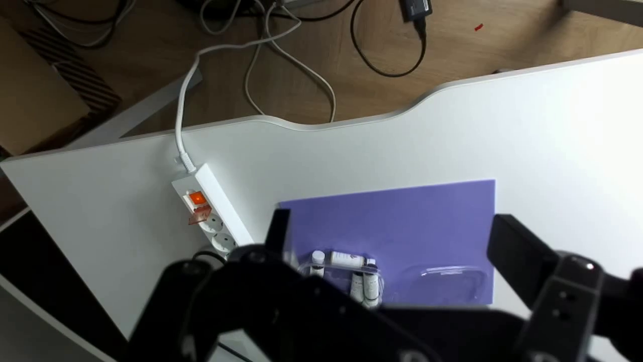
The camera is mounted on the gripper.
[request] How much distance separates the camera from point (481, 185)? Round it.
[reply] 54 centimeters
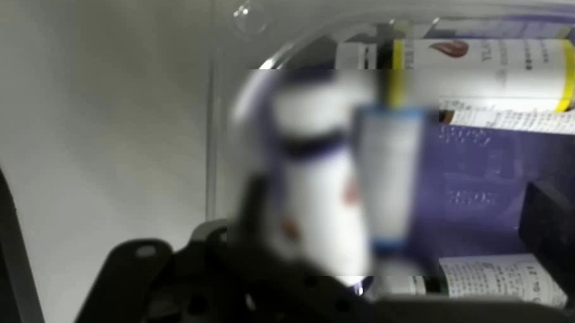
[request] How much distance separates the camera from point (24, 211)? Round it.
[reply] 23 centimeters
